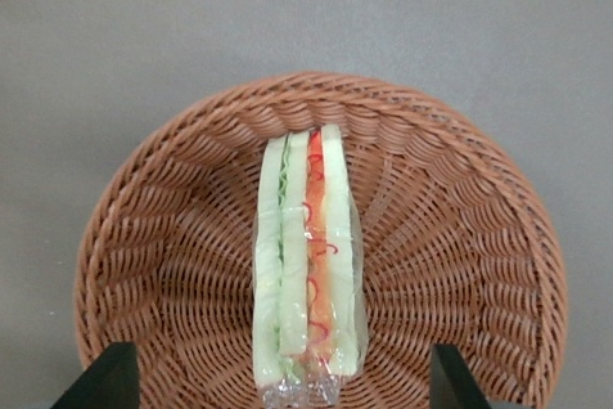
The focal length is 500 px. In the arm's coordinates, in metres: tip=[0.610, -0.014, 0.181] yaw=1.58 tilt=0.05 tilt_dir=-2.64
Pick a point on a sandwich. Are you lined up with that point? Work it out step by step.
Sandwich: at (309, 263)
Spot straight below the gripper: (301, 283)
Error right in the picture ≈ 0.004 m
Error up in the picture ≈ 0.007 m
Picture right, in the arm's axes = (cos(yaw), sin(yaw)) = (cos(1.58), sin(1.58)) = (-0.009, 1.000)
Picture up, in the arm's axes = (-sin(yaw), cos(yaw)) = (-1.000, -0.009)
Move = error right × picture right + error up × picture up = 0.004 × (-0.009, 1.000) + 0.007 × (-1.000, -0.009) = (-0.007, 0.004) m
Goal = tip + move = (0.610, -0.014) + (-0.007, 0.004) = (0.603, -0.010) m
Distance to move = √((-0.007)² + 0.004²) = 0.008 m
Lined up (within 0.02 m)? 0.008 < 0.02, so yes
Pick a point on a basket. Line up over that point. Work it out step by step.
Basket: at (476, 263)
Spot straight below the gripper: (301, 283)
Error right in the picture ≈ 0.111 m
Error up in the picture ≈ -0.018 m (measured in the arm's xy plane; from this camera angle, the point appears above the landing spot)
Picture right, in the arm's axes = (cos(yaw), sin(yaw)) = (cos(1.58), sin(1.58)) = (-0.009, 1.000)
Picture up, in the arm's axes = (-sin(yaw), cos(yaw)) = (-1.000, -0.009)
Move = error right × picture right + error up × picture up = 0.111 × (-0.009, 1.000) + (-0.018) × (-1.000, -0.009) = (0.017, 0.111) m
Goal = tip + move = (0.610, -0.014) + (0.017, 0.111) = (0.627, 0.097) m
Distance to move = √(0.017² + 0.111²) = 0.112 m
Already lined up (within 0.02 m)? 0.112 ≥ 0.02, so no
